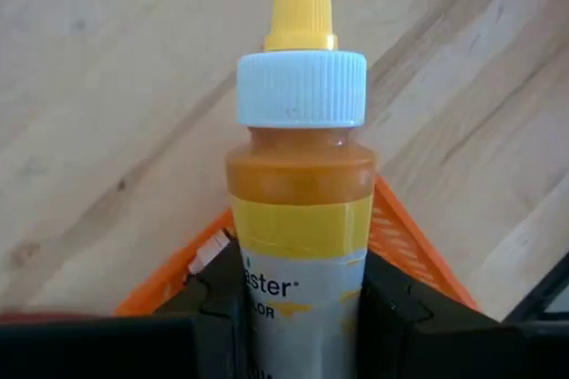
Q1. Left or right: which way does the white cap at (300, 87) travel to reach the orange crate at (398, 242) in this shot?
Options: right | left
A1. right

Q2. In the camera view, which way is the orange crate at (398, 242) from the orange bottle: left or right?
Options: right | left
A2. right

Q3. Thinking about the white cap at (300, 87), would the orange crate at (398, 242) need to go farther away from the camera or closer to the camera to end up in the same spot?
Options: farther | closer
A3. closer

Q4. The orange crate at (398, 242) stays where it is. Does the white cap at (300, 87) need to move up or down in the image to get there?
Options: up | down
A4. down

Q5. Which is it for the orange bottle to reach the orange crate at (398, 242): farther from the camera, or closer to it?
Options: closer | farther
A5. farther

